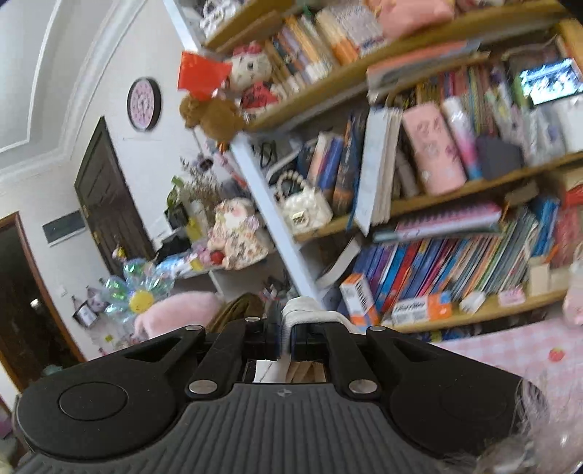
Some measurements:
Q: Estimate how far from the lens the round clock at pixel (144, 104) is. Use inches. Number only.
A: 44
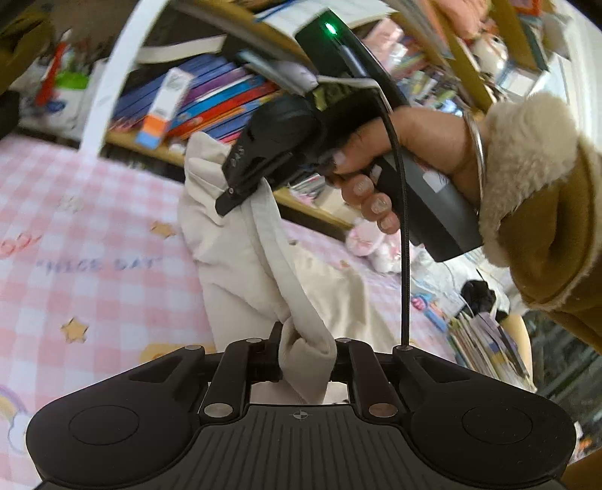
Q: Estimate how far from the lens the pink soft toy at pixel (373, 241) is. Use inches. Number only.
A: 28
